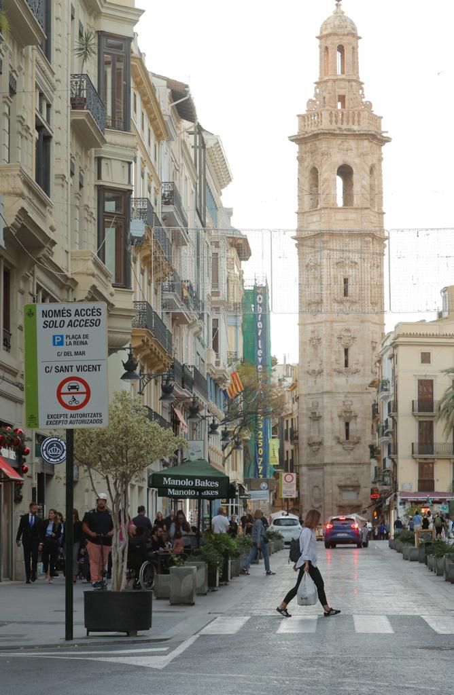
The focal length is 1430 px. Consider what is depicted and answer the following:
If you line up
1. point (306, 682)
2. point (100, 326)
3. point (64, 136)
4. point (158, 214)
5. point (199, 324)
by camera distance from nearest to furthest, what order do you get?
1. point (306, 682)
2. point (100, 326)
3. point (64, 136)
4. point (158, 214)
5. point (199, 324)

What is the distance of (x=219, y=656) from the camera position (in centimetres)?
1385

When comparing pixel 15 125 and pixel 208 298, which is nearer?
pixel 15 125

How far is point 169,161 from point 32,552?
33833 mm

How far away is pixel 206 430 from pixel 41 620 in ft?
193

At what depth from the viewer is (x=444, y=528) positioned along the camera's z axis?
3017 inches

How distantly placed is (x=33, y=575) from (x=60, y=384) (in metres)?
13.3

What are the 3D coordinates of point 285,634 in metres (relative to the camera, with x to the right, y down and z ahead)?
(0.68, 3.33, 16.59)

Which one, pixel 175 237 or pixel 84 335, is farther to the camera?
pixel 175 237

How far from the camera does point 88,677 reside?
12.0 meters

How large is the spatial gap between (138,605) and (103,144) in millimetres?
21621

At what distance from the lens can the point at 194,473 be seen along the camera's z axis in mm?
30156

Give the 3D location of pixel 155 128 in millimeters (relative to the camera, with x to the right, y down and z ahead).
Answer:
(-2663, -8219, 53719)

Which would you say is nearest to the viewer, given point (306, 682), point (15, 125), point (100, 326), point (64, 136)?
point (306, 682)

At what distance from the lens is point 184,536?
3281cm

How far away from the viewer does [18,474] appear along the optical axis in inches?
955

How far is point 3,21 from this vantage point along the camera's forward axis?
11375mm

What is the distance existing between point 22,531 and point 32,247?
5.53m

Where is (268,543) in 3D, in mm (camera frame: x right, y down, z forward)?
(1502, 7069, 51469)

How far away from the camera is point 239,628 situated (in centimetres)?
1759

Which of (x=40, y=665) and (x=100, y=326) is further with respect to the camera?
(x=100, y=326)

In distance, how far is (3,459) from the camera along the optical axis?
966 inches

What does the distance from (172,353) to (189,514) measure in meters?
12.6
